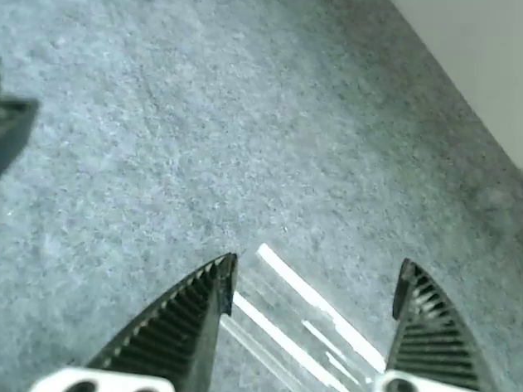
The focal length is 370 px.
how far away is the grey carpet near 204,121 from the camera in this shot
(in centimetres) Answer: 21.2 centimetres.
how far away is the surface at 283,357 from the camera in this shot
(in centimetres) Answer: 16.2 centimetres.
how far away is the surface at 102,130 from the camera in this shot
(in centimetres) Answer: 18.4 centimetres.
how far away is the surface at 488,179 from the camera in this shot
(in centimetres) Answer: 29.9 centimetres.
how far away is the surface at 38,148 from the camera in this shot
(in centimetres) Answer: 16.7 centimetres.
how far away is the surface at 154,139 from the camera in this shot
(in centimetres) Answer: 19.3 centimetres.
